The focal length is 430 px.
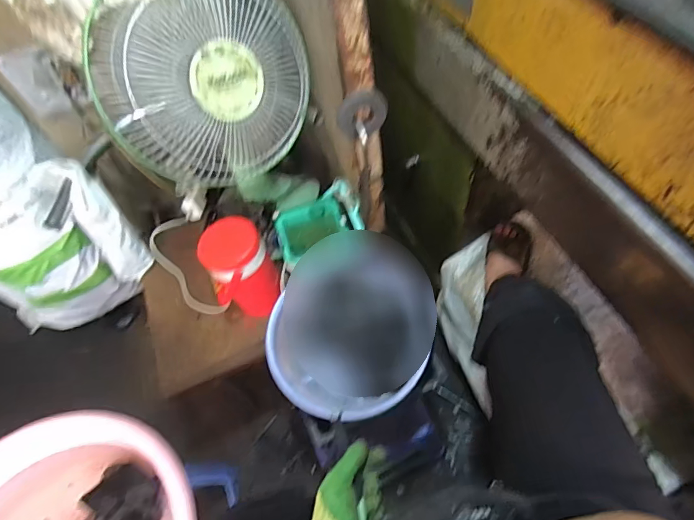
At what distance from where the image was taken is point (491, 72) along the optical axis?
60.8cm

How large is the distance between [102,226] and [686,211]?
961 mm

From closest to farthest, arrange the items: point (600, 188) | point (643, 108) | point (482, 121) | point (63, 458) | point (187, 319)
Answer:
point (643, 108) < point (600, 188) < point (482, 121) < point (63, 458) < point (187, 319)

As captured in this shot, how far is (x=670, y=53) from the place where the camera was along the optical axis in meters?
0.359

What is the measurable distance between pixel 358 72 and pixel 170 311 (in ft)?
2.157

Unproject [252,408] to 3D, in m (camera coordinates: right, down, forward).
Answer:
(-0.253, 0.404, 1.181)

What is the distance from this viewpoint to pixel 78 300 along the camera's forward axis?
1307 mm

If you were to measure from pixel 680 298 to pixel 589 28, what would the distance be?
0.300 m

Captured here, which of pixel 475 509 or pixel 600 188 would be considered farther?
pixel 600 188

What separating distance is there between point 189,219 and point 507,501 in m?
0.922

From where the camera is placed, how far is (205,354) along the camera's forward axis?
2.796 ft

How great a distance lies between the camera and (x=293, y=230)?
0.807m

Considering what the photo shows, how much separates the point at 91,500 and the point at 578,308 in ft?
2.944

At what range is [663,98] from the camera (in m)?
0.378

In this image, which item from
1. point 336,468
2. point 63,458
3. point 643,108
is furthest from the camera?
point 63,458

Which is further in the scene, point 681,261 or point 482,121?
point 482,121

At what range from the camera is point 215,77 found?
677 millimetres

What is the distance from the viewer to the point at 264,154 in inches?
30.79

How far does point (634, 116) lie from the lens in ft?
1.363

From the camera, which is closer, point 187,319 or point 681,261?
point 681,261

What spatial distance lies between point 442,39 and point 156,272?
30.32 inches

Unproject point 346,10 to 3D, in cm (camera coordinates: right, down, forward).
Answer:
(0.0, -28.0, 47.8)

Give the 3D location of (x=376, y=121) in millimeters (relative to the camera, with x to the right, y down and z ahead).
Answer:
(43, -196, 599)
